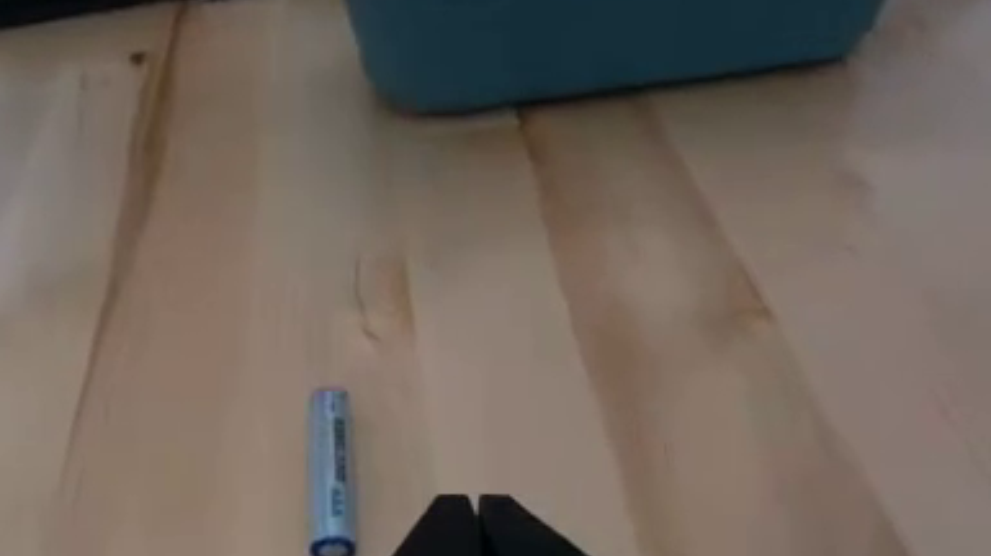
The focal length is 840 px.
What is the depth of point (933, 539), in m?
0.166
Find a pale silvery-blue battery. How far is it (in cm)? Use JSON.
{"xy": [330, 405], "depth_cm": 20.2}
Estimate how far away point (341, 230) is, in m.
0.262
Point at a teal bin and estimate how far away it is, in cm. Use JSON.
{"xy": [516, 9], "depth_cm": 26.4}
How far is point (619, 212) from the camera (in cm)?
25.0
